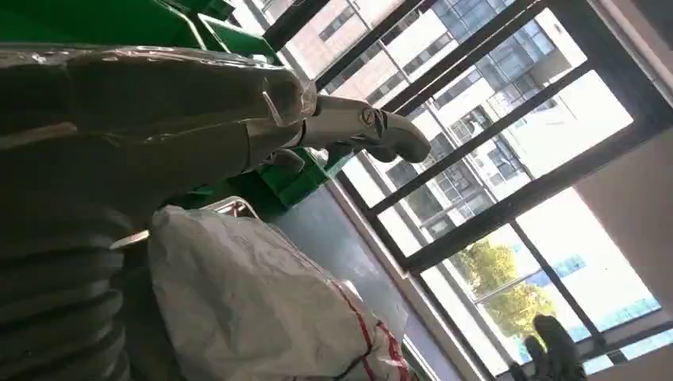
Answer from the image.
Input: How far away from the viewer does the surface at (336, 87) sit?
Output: It's roughly 298.5 cm from the lens.
